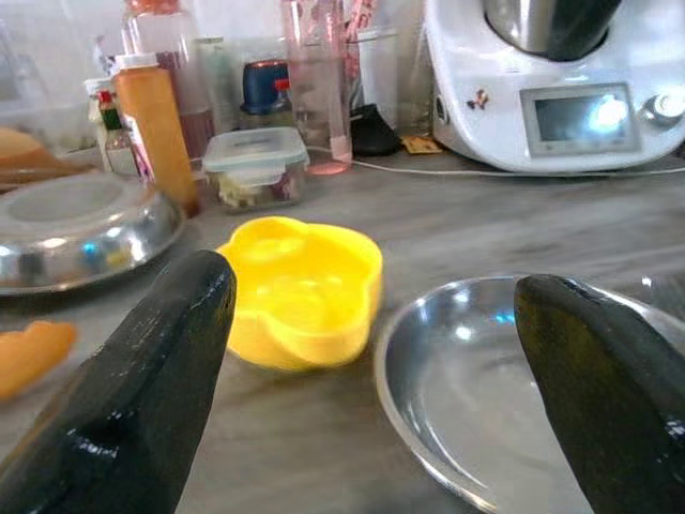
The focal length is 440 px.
[request] Could you estimate how far the spot at pixel x=293, y=378 is from the camera?
[reply] 24.3 centimeters
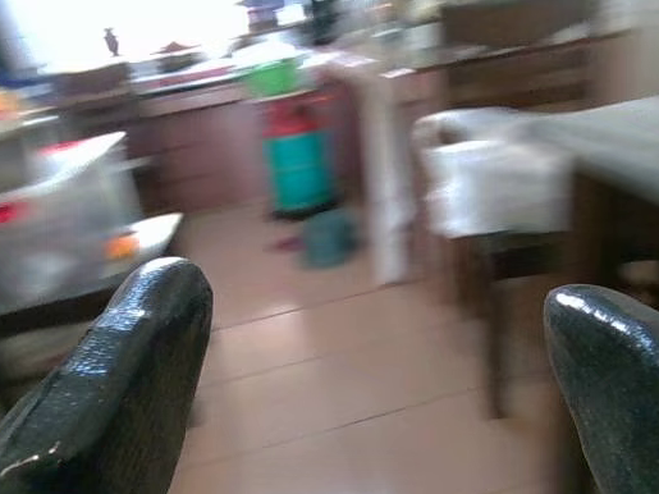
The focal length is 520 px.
[request] Could you estimate how far the spot at pixel x=169, y=414 is from the camera?
[reply] 7.9 centimeters
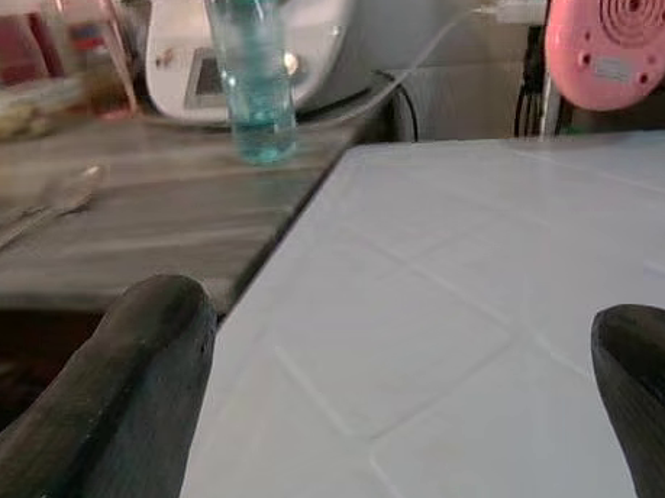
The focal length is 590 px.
[request] Could you estimate how far the spot at pixel x=412, y=359 is from the camera?
[reply] 28.1 centimeters
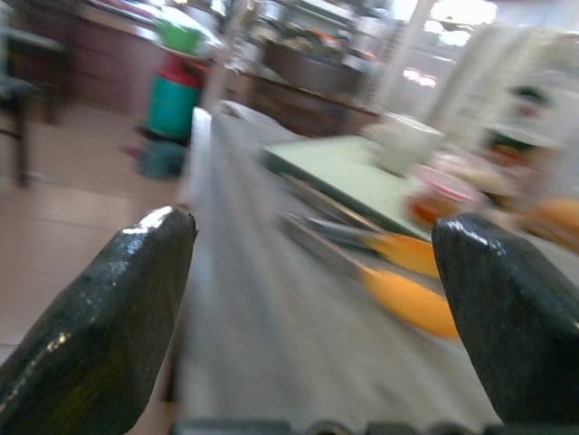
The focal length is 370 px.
[request] Could you estimate how far the spot at pixel x=289, y=201 is from the camera?
[reply] 40.6 centimeters
